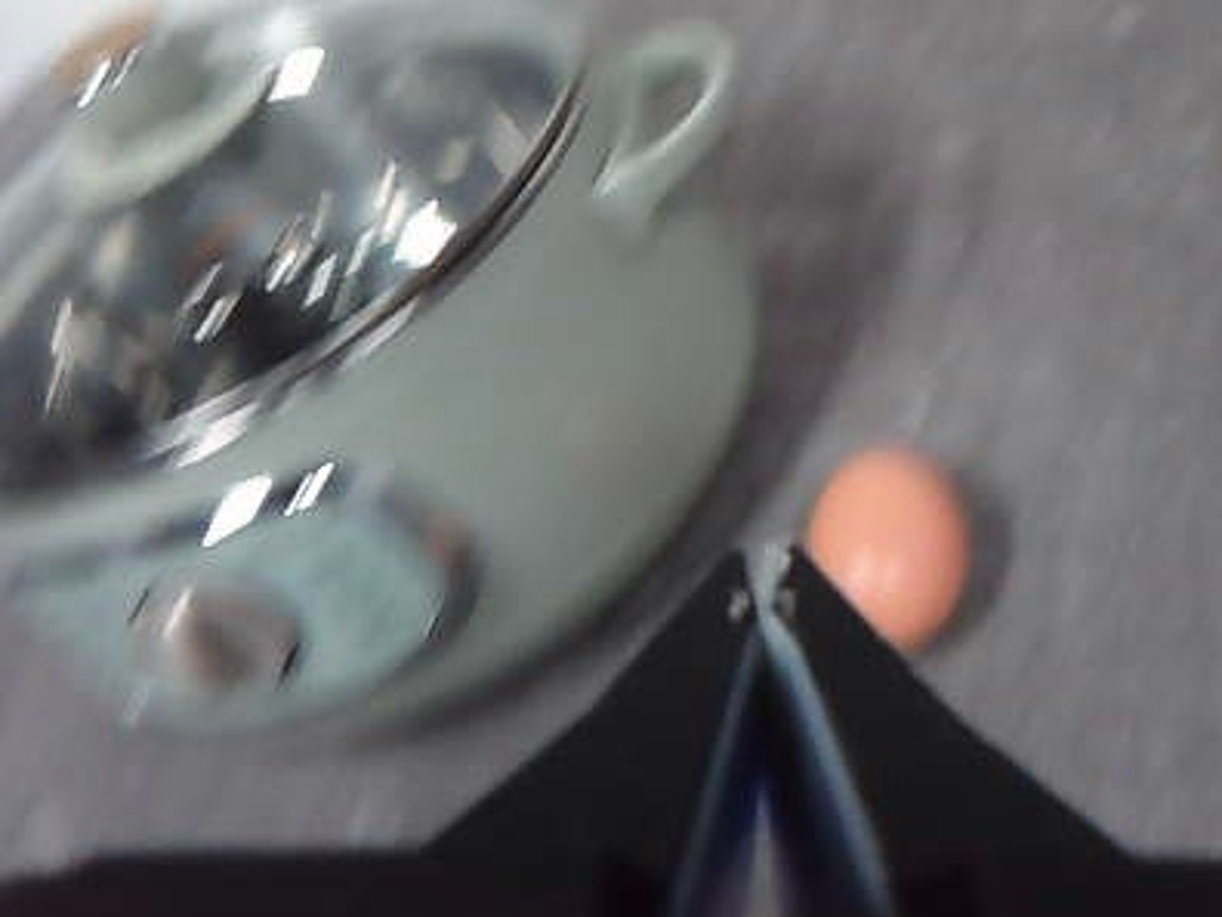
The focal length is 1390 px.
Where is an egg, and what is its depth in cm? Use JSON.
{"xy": [887, 541], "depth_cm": 35.8}
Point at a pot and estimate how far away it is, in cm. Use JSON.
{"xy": [421, 446], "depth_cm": 34.4}
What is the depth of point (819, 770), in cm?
9.2
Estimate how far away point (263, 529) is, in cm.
33.5
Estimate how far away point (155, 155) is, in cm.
38.0
